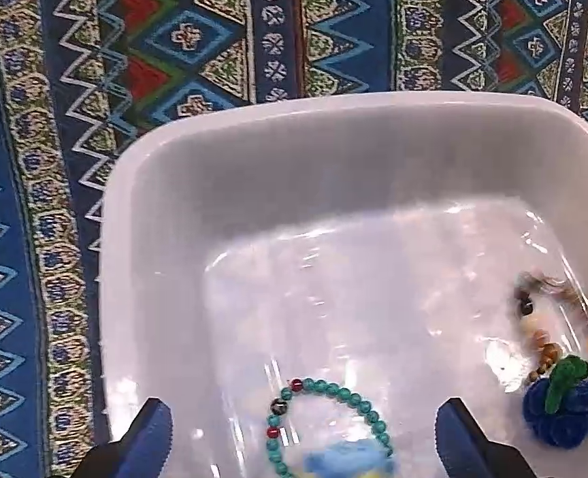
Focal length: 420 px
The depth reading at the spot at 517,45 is 21.7 cm.
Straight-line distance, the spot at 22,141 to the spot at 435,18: 22.9 cm.
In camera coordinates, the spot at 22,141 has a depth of 18.3 cm.
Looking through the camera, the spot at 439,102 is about 21.0 cm away.
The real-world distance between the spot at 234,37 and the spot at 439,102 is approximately 11.1 cm.
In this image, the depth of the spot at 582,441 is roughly 15.0 cm.
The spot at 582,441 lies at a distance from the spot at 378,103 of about 19.7 cm.
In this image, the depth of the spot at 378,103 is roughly 20.4 cm.
